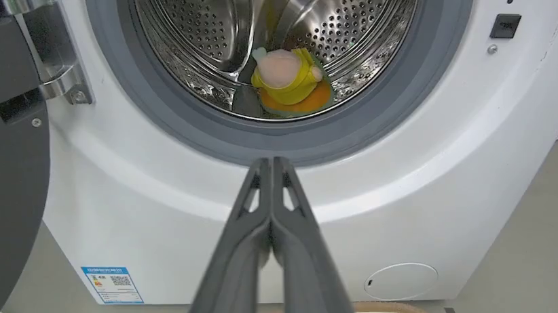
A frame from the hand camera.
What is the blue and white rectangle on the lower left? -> A label sticker
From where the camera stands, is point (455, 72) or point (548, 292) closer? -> Point (455, 72) is closer to the camera.
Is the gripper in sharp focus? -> No, it's slightly blurry
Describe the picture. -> A gripper points toward an open white front-loading washing machine with a colorful soft-looking item in its metal drum.
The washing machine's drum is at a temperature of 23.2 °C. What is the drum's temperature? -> 23.2 °C
